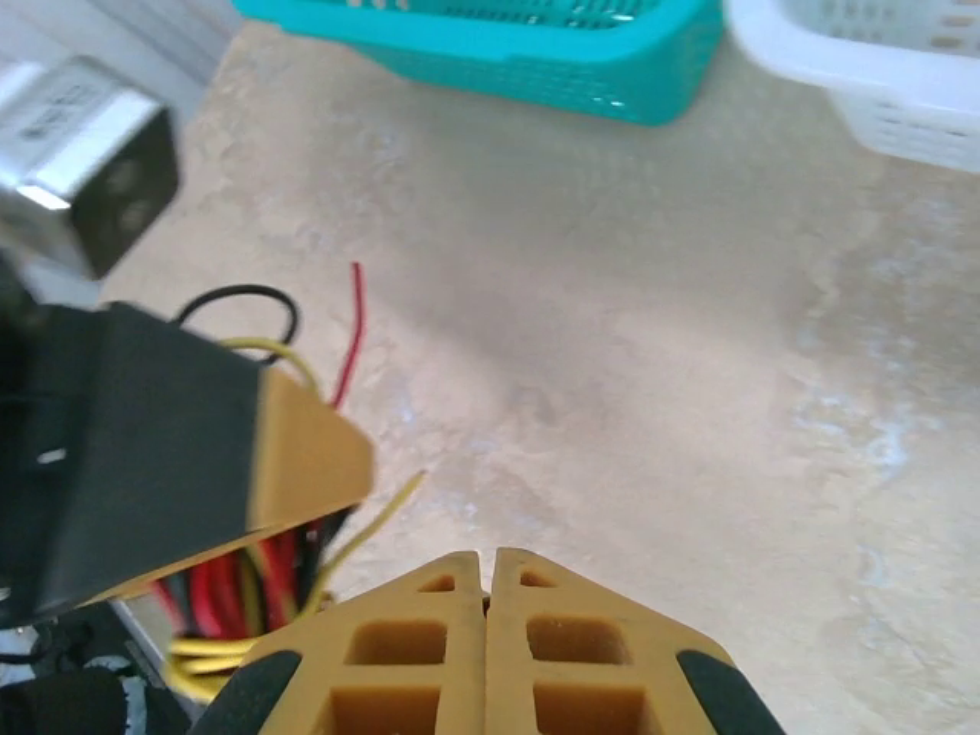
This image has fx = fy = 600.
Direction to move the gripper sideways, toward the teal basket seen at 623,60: right.
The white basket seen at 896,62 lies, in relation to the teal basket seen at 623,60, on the right side of it in the image.
